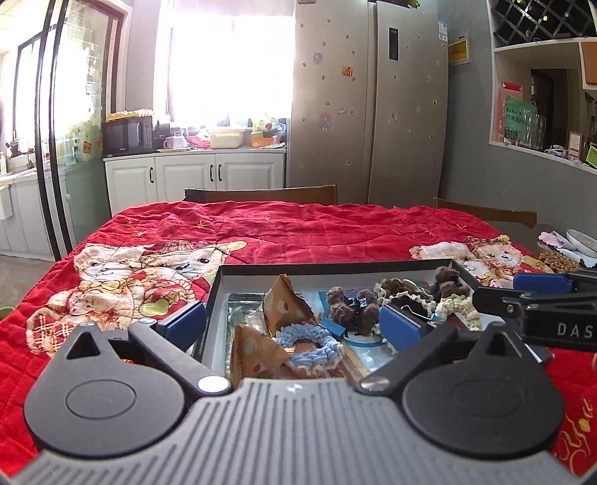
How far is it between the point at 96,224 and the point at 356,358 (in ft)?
7.390

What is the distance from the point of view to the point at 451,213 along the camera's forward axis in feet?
2.198

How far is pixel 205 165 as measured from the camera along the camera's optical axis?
1.740 metres

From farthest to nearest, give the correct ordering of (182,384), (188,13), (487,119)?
1. (188,13)
2. (487,119)
3. (182,384)

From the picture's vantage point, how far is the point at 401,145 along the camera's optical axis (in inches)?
55.68

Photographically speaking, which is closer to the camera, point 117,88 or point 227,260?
point 227,260

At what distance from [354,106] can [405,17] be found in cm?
67.3

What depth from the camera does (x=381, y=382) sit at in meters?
0.060

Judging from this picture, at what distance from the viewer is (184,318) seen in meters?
0.117

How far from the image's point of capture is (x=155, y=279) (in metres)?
0.348

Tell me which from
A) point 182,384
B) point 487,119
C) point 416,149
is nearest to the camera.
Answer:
point 182,384

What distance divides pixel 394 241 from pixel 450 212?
31.4 centimetres

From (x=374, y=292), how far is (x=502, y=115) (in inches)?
51.47

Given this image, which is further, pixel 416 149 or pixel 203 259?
pixel 416 149

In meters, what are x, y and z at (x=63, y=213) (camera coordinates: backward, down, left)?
(-1.352, -0.152, 1.525)

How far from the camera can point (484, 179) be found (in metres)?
1.181

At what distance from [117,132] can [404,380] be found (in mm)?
2205

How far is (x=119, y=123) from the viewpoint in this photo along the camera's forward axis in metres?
1.598

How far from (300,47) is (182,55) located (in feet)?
4.227

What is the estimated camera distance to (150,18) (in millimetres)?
1558

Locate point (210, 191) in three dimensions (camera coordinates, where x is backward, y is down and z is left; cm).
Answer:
(-80.5, -13.6, 25.7)

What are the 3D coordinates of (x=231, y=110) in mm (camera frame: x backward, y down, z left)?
(-2017, -1012, 513)

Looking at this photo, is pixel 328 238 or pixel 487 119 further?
pixel 487 119
